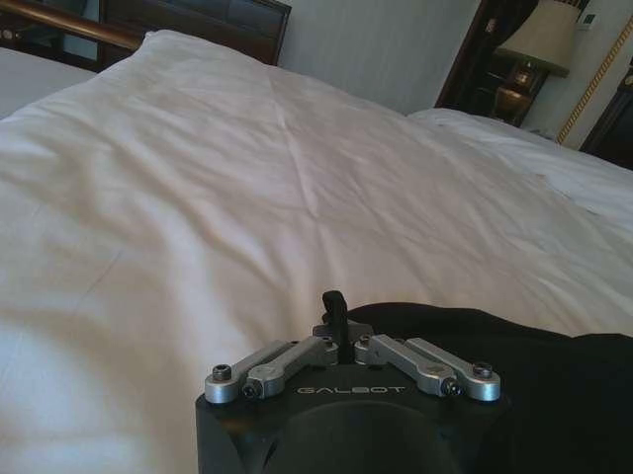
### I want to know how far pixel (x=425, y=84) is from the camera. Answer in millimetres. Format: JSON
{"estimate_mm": 3529}

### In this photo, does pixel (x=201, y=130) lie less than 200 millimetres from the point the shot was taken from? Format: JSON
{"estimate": false}

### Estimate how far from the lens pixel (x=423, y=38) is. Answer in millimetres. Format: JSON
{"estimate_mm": 3320}

